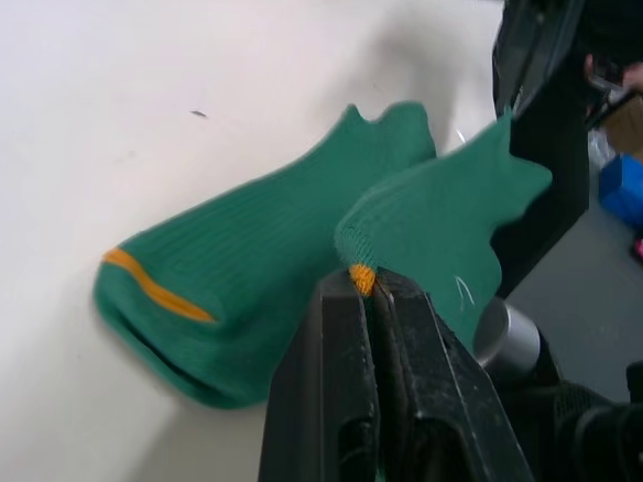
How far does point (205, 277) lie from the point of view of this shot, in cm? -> roughly 14.8 centimeters
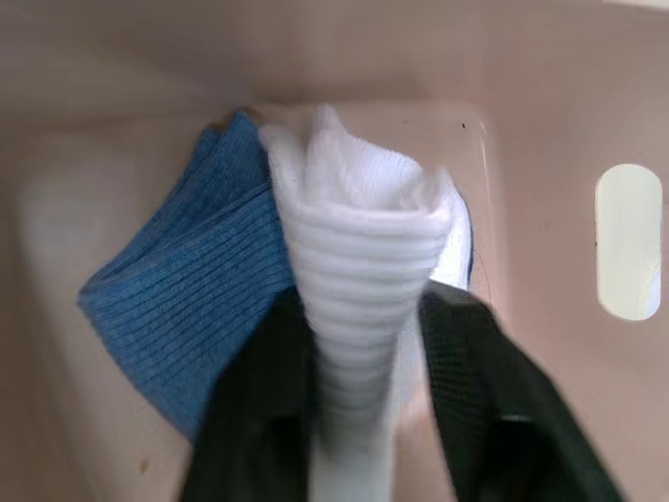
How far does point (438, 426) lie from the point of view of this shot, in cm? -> roughly 7.4 centimeters
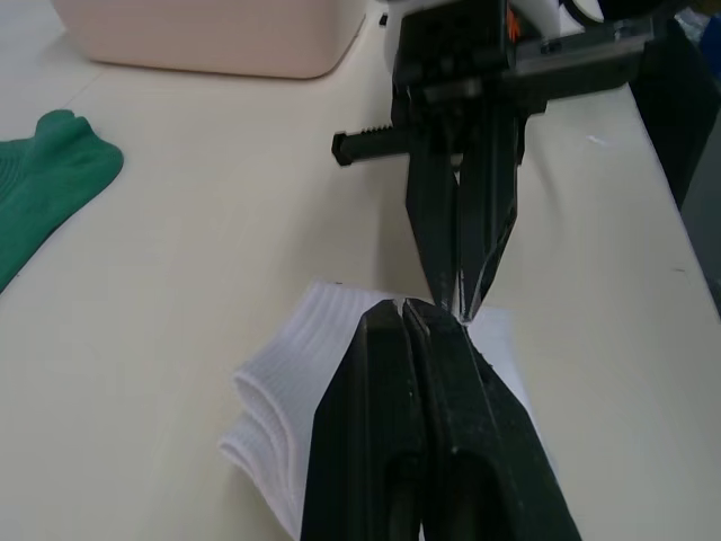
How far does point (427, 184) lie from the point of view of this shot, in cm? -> roughly 13.7 centimeters
